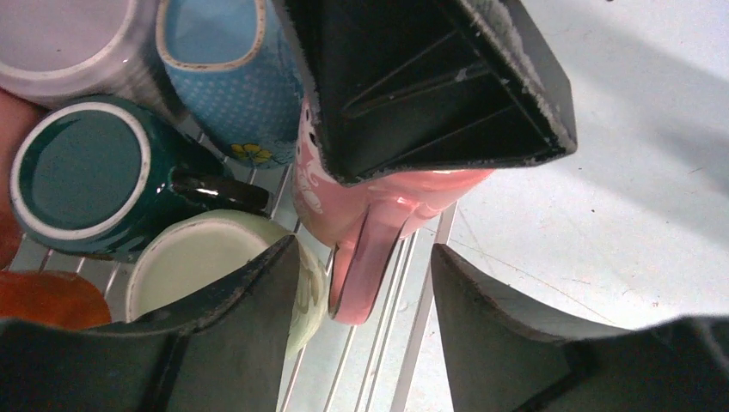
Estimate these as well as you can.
Q1. Imagine wiping the image blank with a sideways stroke beginning at the left border. Does the blue cup @ [223, 51] vanish ahead of the centre point?
A1. Yes.

Q2. To crop away whatever lies beyond the pink cup @ [358, 218], on the side opposite the green cup @ [114, 176], which edge of the image would you trim, left or right?
A2. Right.

Q3. Suppose a haze effect is added that grows stronger toward the bottom of the picture; which of the green cup @ [114, 176] or the blue cup @ [223, 51] looks hazier?
A3. The green cup.

Q4. With the camera turning leftward, would whatever is at the centre of the current view leave the shot earlier or later than the blue cup @ [223, 51]?
A4. Earlier.

